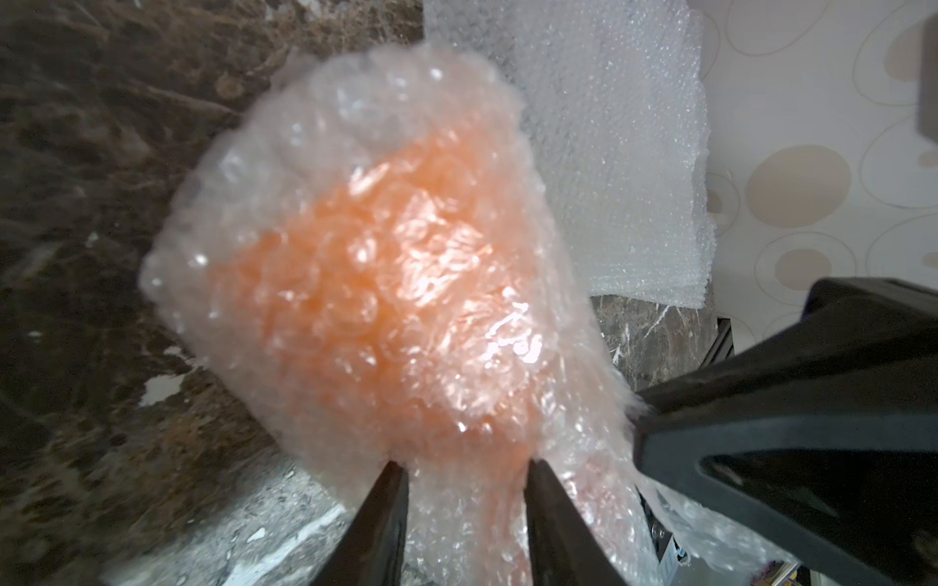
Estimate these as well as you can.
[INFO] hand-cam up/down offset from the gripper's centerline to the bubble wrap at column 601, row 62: up by 12.5 cm
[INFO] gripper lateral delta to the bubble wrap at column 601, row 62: right by 11.5 cm
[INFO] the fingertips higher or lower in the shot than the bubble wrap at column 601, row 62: lower
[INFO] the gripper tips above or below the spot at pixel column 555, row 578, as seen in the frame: above
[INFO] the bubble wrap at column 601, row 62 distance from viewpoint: 27.6 cm
